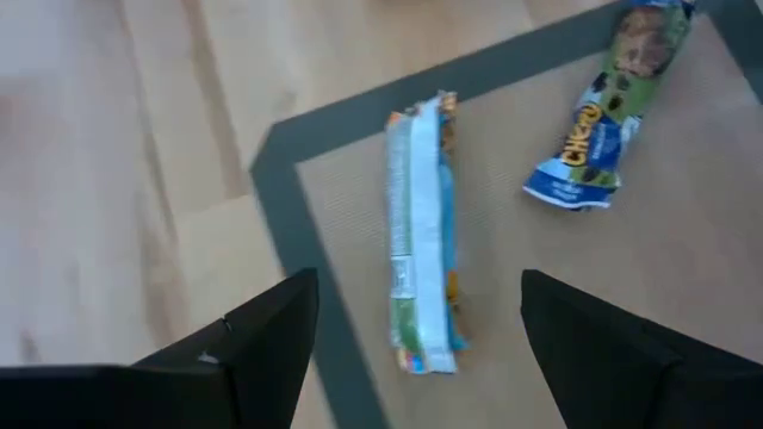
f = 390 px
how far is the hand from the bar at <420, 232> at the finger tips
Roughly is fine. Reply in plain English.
The distance from the fingertips to the bar at <420, 232> is 7cm.
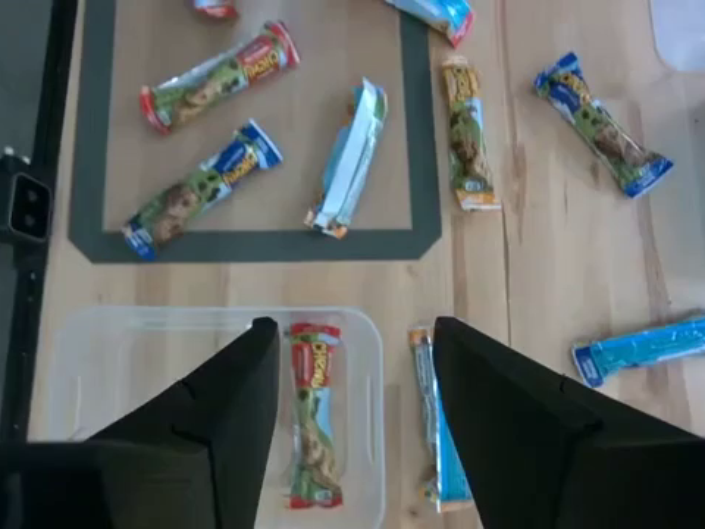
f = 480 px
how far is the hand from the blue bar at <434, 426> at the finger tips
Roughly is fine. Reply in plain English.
The distance from the fingertips to the blue bar at <434, 426> is 26cm.
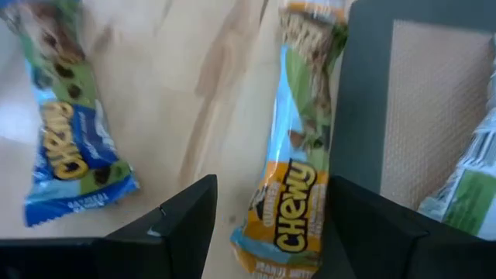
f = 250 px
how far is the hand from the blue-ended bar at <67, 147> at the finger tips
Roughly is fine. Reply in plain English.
The distance from the fingertips to the blue-ended bar at <67, 147> is 9cm.
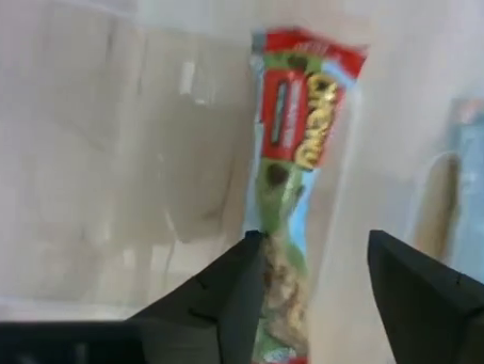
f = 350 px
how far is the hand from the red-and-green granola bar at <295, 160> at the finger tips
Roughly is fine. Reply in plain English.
The distance from the fingertips to the red-and-green granola bar at <295, 160> is 3cm.
